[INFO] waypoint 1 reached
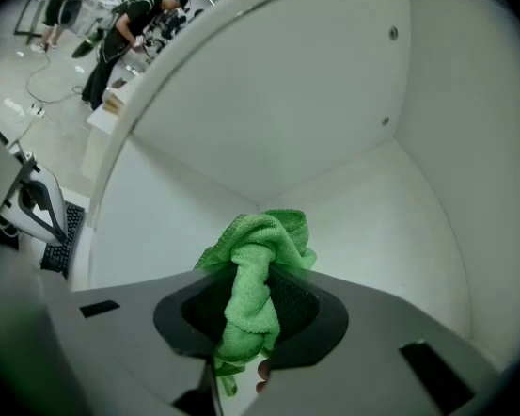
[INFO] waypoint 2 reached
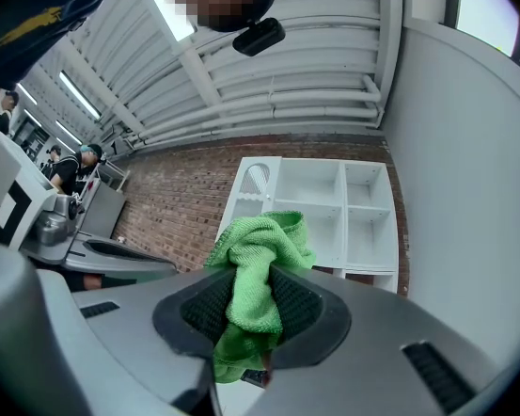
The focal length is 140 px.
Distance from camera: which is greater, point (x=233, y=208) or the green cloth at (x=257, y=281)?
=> point (x=233, y=208)
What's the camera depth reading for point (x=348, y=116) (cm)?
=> 102.1
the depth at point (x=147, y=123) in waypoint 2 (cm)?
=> 198.4
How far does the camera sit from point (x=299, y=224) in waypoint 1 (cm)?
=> 11.3
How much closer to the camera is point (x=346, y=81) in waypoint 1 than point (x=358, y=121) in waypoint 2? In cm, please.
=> 95.7
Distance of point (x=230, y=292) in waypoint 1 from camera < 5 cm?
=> No
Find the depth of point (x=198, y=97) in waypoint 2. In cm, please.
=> 148.4
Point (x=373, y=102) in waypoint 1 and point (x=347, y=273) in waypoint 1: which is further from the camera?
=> point (x=347, y=273) in waypoint 1
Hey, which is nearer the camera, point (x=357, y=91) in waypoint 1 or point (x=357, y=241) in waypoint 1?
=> point (x=357, y=91) in waypoint 1
